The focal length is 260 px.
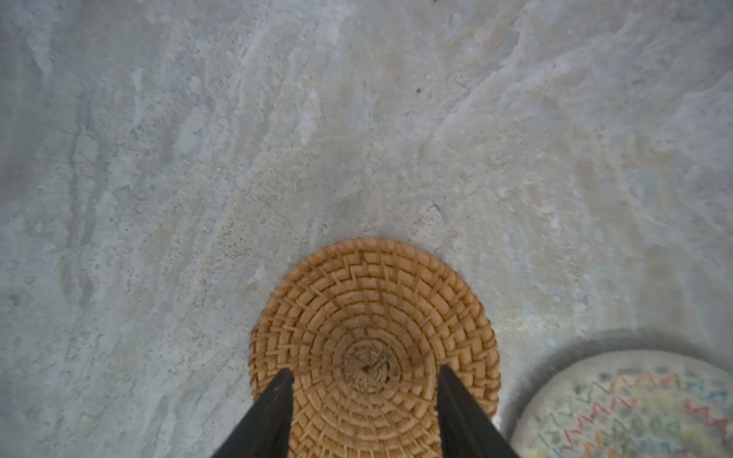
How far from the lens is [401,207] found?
111 millimetres

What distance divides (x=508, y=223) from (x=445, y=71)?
0.065 metres

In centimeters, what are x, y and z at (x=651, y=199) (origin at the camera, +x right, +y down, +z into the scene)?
(11.5, -1.3, 10.1)

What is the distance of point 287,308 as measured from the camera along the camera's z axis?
11.4 cm

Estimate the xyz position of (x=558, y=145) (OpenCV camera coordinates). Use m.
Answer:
(0.080, -0.034, 0.104)

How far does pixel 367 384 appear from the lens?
11.1 cm

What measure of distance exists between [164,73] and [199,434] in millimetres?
161

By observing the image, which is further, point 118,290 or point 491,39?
point 118,290

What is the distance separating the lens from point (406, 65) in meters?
0.108

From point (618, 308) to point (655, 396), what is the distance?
31 millimetres

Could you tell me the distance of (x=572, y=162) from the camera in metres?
0.103

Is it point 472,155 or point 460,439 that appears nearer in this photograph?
point 460,439

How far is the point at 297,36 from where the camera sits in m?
0.112

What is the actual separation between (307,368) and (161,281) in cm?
8.1

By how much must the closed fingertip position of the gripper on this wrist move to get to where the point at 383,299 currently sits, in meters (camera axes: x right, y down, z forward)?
(0.011, -0.025, 0.015)

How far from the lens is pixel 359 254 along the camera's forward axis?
0.359 ft

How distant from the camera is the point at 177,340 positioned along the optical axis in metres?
0.124

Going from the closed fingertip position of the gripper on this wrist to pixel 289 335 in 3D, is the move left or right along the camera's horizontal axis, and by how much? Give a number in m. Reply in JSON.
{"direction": "left", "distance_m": 0.031}

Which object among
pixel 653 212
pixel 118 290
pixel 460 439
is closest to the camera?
pixel 460 439

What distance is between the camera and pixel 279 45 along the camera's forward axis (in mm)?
113

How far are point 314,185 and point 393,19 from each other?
0.073 meters

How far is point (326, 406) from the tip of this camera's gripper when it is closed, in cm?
3.0

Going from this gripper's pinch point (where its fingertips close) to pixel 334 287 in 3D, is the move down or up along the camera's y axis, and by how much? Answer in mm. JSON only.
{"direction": "up", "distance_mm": 30}

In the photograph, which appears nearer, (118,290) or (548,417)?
(548,417)

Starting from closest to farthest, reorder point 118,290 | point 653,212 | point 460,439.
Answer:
point 460,439, point 653,212, point 118,290

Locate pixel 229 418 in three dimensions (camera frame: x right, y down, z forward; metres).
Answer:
(-0.063, 0.082, 0.123)

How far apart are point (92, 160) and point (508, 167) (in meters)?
0.193
